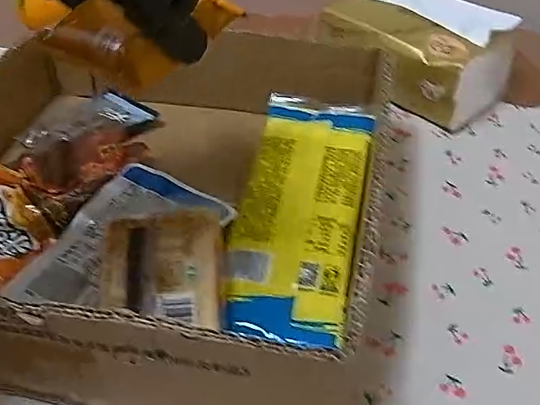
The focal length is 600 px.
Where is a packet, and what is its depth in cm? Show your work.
Location: (161, 265)
Endpoints: (101, 266), (221, 269)
Size in pixels = √((221 − 101)² + (269 − 266)²) = 120 px
Real size ≈ 5.7 cm
Depth = focal length × real size ÷ size in pixels = 600 × 5.7 ÷ 120 = 28.5 cm
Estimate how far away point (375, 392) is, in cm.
28.2
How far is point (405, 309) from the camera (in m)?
0.316
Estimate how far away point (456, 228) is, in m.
0.356
